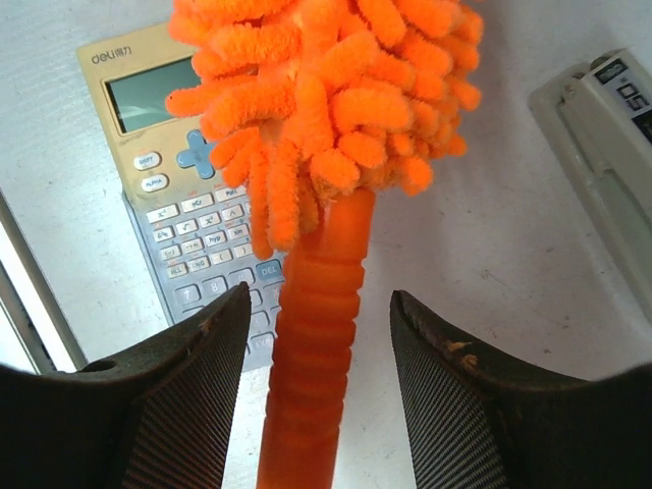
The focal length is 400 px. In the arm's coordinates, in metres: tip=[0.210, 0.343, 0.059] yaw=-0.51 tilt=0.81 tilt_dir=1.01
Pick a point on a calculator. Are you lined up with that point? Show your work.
Calculator: pixel (188, 219)
Spot straight below the gripper: (320, 295)
Offset right in the image ≈ -0.058 m
Offset up in the image ≈ 0.027 m
Image right, in the arm's axes = (cos(yaw), sin(yaw)) = (cos(-0.51), sin(-0.51)) = (0.873, -0.488)
Image up, in the arm's axes = (-sin(yaw), cos(yaw)) = (0.488, 0.873)
Move = offset right × image right + offset up × image up = -0.058 × (0.873, -0.488) + 0.027 × (0.488, 0.873) = (-0.037, 0.052) m
Target = tip + move = (0.210, 0.343) + (-0.037, 0.052) = (0.173, 0.395) m
Distance to move = √((-0.037)² + 0.052²) = 0.064 m
Lined up (within 0.02 m)? 0.064 ≥ 0.02, so no
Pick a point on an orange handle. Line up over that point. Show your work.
Orange handle: pixel (324, 272)
Spot straight below the gripper: (320, 295)
Offset right in the image ≈ -0.001 m
Offset up in the image ≈ 0.013 m
Image right, in the arm's axes = (cos(yaw), sin(yaw)) = (cos(-0.51), sin(-0.51)) = (0.873, -0.488)
Image up, in the arm's axes = (-sin(yaw), cos(yaw)) = (0.488, 0.873)
Move = offset right × image right + offset up × image up = -0.001 × (0.873, -0.488) + 0.013 × (0.488, 0.873) = (0.005, 0.012) m
Target = tip + move = (0.210, 0.343) + (0.005, 0.012) = (0.215, 0.355) m
Distance to move = √(0.005² + 0.012²) = 0.013 m
Lined up already (within 0.02 m)? 0.013 < 0.02, so yes
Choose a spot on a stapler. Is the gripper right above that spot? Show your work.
Stapler: pixel (592, 111)
Spot straight below the gripper: (320, 295)
Offset right in the image ≈ 0.111 m
Offset up in the image ≈ 0.075 m
Image right, in the arm's axes = (cos(yaw), sin(yaw)) = (cos(-0.51), sin(-0.51)) = (0.873, -0.488)
Image up, in the arm's axes = (-sin(yaw), cos(yaw)) = (0.488, 0.873)
Move = offset right × image right + offset up × image up = 0.111 × (0.873, -0.488) + 0.075 × (0.488, 0.873) = (0.134, 0.011) m
Target = tip + move = (0.210, 0.343) + (0.134, 0.011) = (0.344, 0.354) m
Distance to move = √(0.134² + 0.011²) = 0.134 m
Lined up (within 0.02 m)? 0.134 ≥ 0.02, so no
